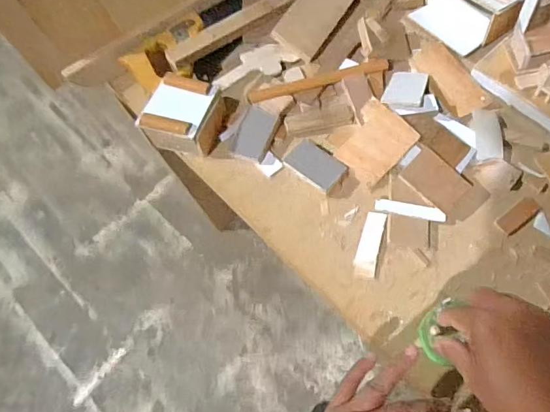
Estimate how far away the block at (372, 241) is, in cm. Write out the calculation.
Edge pixels: (376, 211), (363, 277)
Physical size ≈ 7.9 cm
Apparent size = √((376 - 363)² + (277 - 211)²) = 67 px
Focal length ≈ 420 px
Depth = focal length · physical size / apparent size = 420 · 7.9 / 67 = 49.5 cm
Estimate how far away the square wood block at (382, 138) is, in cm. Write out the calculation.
Edge pixels: (400, 116), (350, 171)
Physical size ≈ 9.6 cm
Apparent size = √((400 - 350)² + (171 - 116)²) = 74 px
Depth = focal length · physical size / apparent size = 420 · 9.6 / 74 = 54.5 cm
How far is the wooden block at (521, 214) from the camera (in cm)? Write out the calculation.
Edge pixels: (501, 230), (536, 201)
Physical size ≈ 5.5 cm
Apparent size = √((536 - 501)² + (230 - 201)²) = 45 px
Depth = focal length · physical size / apparent size = 420 · 5.5 / 45 = 51.3 cm
